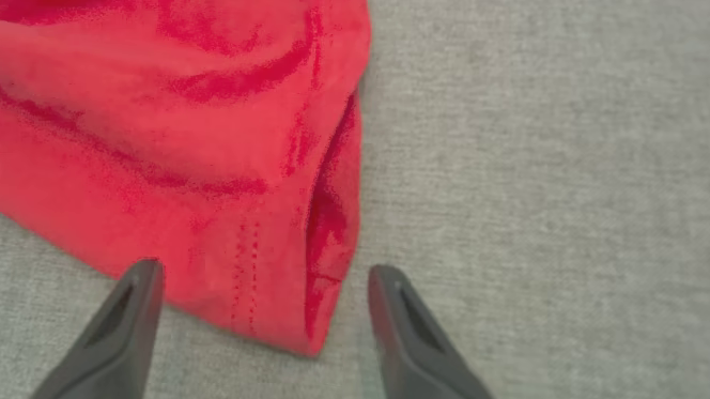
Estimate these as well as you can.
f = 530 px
the spot at pixel (102, 364) depth estimate:
2.9 inches
which farther the spot at pixel (281, 193) vs the spot at pixel (521, 148):
the spot at pixel (521, 148)
the spot at pixel (257, 363) distance from viewpoint:
4.7 inches
distance camera to the spot at pixel (693, 272):
5.1 inches
the spot at pixel (363, 347) camera depth:
4.7 inches
the spot at pixel (70, 57) range from camera:
5.5 inches
